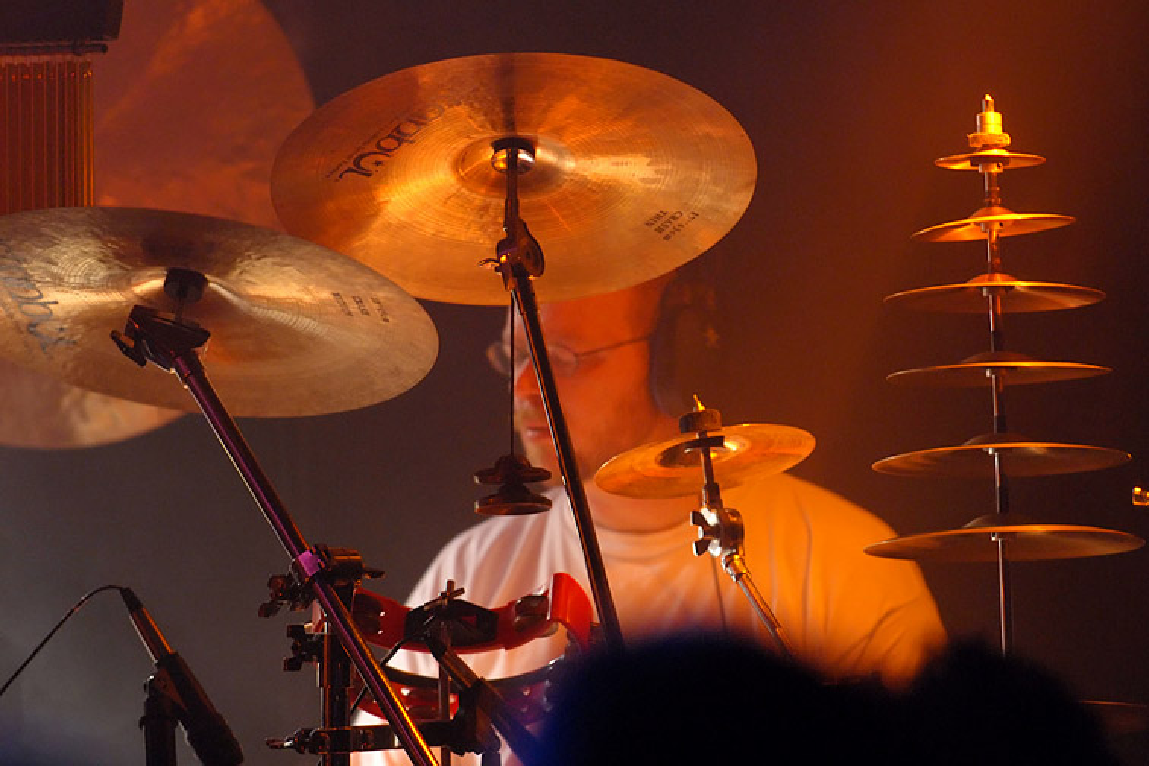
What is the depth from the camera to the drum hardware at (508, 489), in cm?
845.0
